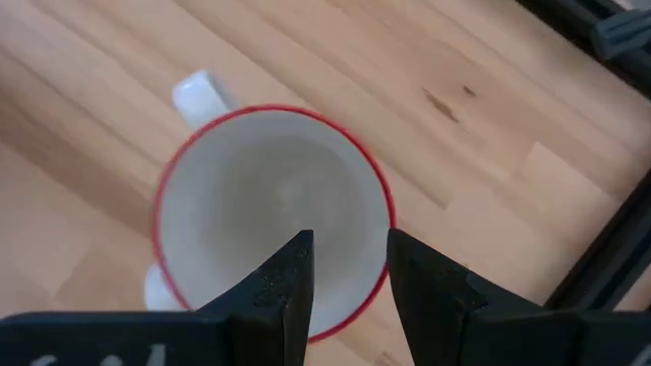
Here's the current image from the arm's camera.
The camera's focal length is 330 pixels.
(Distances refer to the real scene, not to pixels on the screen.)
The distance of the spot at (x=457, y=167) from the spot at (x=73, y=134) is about 25.9 cm.
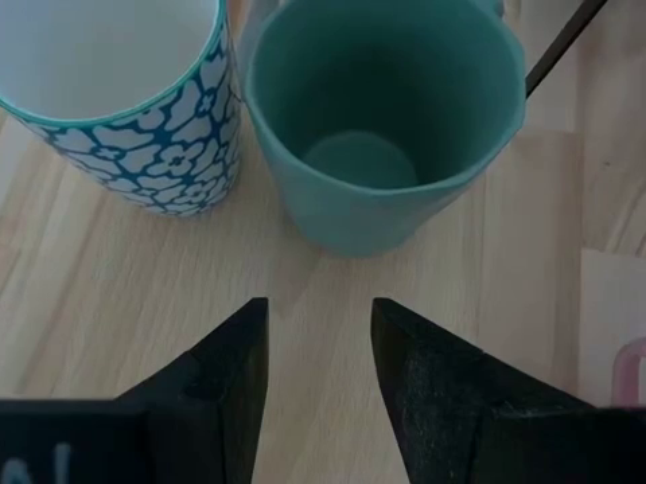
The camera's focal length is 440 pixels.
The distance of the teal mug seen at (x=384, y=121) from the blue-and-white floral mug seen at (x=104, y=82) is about 13.9 cm.
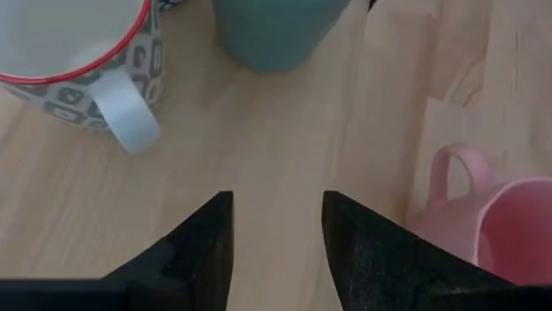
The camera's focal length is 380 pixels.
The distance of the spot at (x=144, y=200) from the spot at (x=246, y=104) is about 10.6 cm.
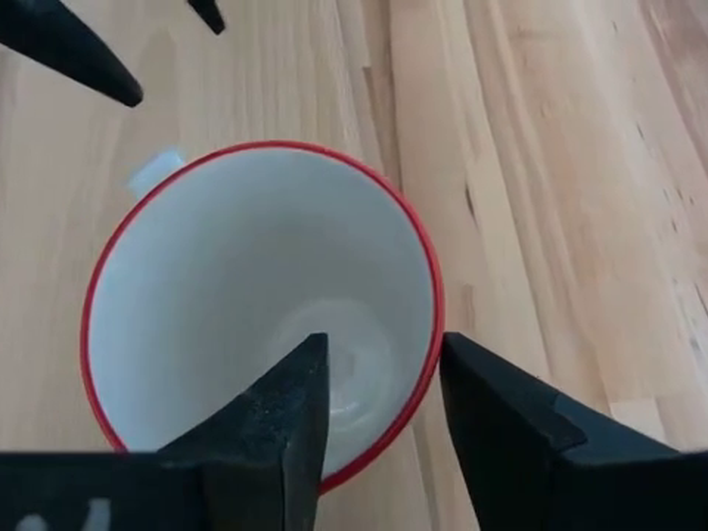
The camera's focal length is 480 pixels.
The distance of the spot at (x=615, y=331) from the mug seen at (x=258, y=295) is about 19.8 cm.
